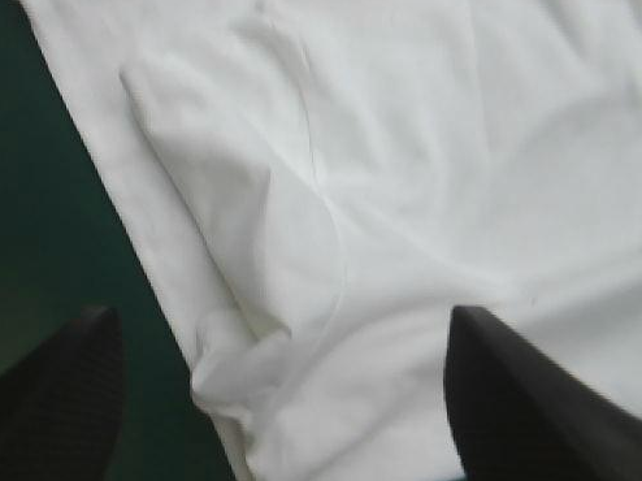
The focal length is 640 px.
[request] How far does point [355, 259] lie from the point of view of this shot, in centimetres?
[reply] Roughly 32.3 centimetres.
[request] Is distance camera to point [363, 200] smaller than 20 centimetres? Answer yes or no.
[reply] No.
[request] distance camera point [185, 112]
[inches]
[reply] Maybe 12.1 inches.
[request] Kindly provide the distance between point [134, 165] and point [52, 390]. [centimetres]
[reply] It comes to 23.8 centimetres.
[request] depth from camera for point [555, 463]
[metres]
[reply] Point [555, 463] sits about 0.082 metres away.
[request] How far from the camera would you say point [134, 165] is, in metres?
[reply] 0.312 metres, roughly.
